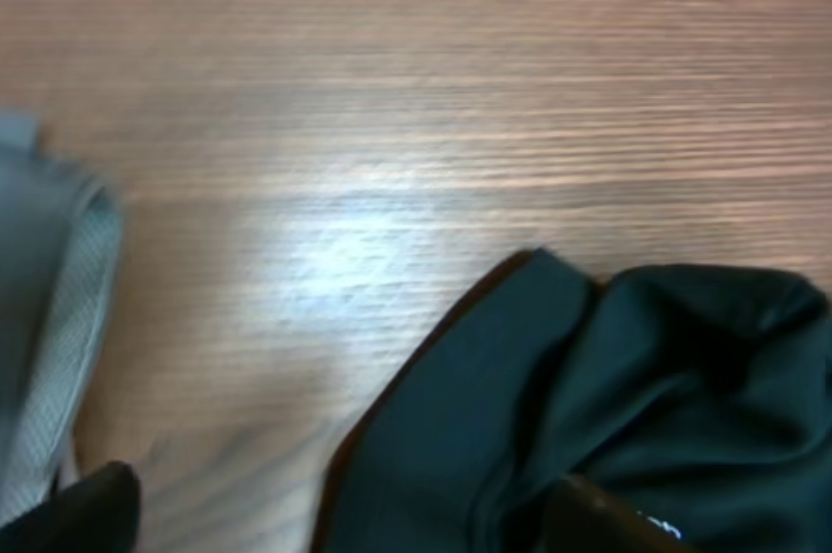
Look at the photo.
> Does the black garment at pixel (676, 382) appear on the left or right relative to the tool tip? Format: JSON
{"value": "right"}
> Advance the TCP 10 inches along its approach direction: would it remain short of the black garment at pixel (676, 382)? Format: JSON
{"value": false}
